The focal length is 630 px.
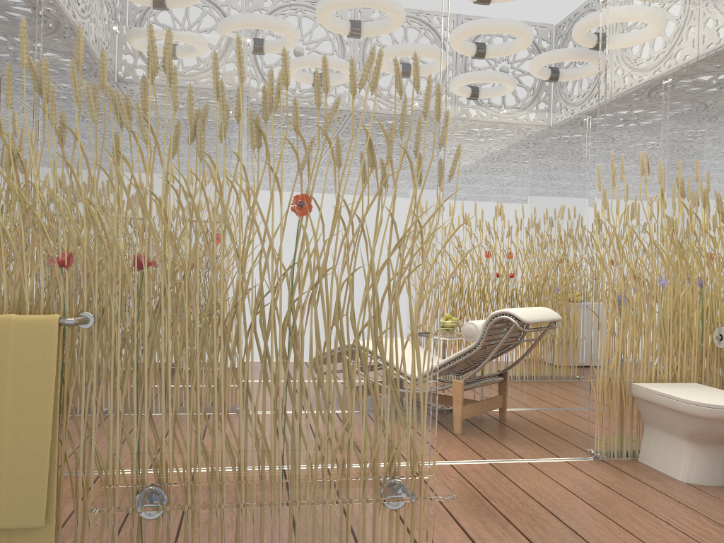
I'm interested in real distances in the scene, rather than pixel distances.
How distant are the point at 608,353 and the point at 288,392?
223 centimetres

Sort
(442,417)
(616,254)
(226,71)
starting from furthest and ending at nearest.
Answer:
(442,417) > (616,254) > (226,71)

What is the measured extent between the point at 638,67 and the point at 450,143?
99.0 inches

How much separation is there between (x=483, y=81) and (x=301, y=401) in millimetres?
5294

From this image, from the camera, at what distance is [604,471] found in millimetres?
3275

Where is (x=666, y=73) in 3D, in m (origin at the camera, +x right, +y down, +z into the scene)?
(1.71, -1.12, 3.53)

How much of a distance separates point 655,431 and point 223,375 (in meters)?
2.58

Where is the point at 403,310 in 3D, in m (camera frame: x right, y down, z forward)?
(0.13, 0.12, 1.98)

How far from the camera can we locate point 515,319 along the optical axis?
4.12 meters

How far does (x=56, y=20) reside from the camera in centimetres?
179

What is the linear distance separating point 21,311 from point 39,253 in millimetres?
172

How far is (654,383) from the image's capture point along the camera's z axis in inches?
138

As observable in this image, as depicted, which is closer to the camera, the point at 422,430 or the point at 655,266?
the point at 422,430

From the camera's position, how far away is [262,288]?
1.90 m

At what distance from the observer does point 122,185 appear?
183 cm

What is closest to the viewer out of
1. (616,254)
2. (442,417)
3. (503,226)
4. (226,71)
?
(226,71)

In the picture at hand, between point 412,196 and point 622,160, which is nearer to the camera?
point 412,196

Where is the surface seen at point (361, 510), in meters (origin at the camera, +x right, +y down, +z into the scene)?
(0.00, 0.75, 1.96)

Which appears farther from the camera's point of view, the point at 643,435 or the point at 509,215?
the point at 509,215

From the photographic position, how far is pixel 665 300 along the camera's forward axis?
3.54m

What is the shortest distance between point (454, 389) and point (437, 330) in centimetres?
208

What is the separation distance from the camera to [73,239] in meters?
1.80

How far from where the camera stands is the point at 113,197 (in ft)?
5.98
